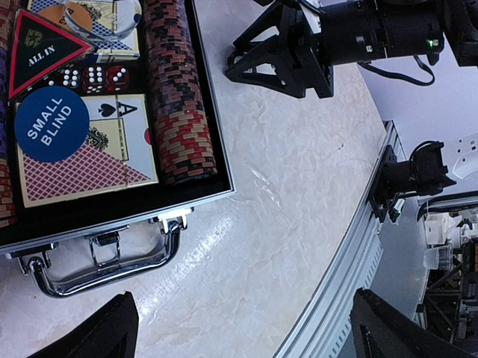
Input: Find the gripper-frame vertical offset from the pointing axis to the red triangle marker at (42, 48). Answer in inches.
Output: 4 in up
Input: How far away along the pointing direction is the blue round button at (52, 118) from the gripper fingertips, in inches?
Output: 3 in
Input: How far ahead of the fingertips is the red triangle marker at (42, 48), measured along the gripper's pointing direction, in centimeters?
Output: 8 cm
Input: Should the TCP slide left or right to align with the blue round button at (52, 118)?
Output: Left
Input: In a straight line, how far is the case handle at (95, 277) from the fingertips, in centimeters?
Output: 11 cm
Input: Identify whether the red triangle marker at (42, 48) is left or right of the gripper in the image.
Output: Left
